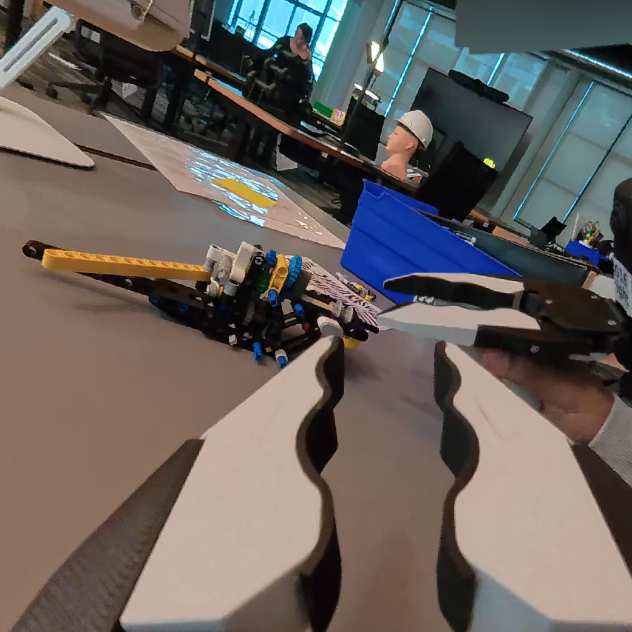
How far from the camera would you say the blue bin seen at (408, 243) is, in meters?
0.559 m

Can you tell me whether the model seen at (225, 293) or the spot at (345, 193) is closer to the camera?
the model seen at (225, 293)

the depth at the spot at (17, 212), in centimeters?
37.9 cm

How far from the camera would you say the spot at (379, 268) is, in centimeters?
59.3 cm

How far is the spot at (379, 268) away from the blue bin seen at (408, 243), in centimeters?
5.1 cm

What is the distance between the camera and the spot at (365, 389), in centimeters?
34.8 cm

